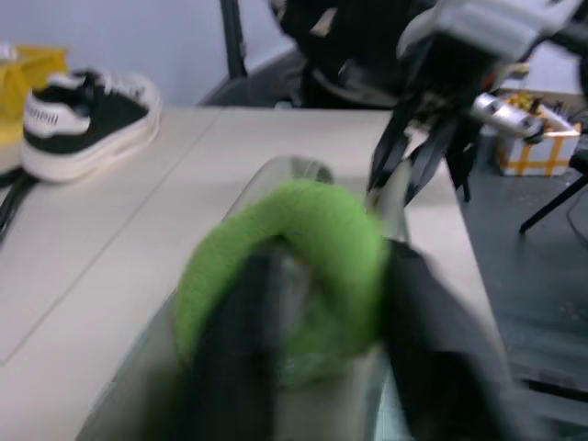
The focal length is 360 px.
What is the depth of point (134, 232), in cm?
39.5
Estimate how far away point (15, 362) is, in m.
0.275
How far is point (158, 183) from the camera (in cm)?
47.7
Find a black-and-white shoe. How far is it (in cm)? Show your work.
Location: (90, 118)
Endpoints: (24, 126), (158, 126)
Span in the image = 158 - 24 = 134 px
Real span ≈ 18.8 cm
Distance = focal length · real span / span in the image = 360 · 18.8 / 134 = 50.5 cm
